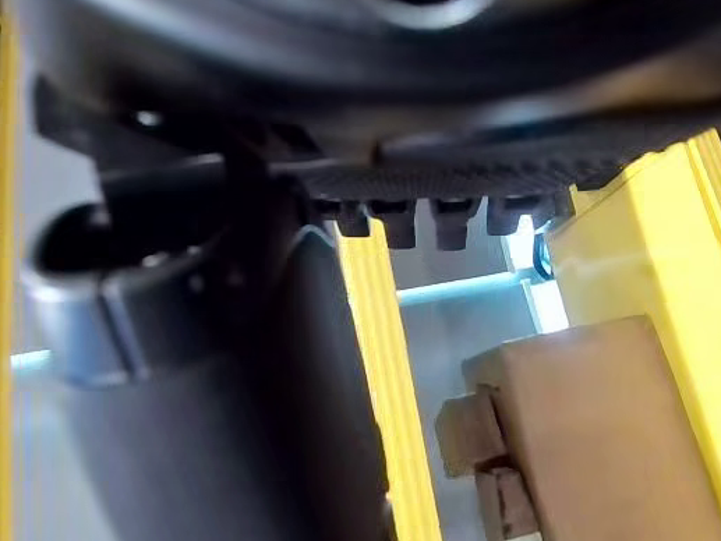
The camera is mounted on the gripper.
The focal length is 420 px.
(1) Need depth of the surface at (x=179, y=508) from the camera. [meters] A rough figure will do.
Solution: 0.05 meters.
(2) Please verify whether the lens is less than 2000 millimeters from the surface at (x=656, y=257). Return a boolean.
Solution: True
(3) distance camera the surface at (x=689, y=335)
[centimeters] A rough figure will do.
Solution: 62 centimeters.
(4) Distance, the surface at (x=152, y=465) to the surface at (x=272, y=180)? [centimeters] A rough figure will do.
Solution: 4 centimeters.
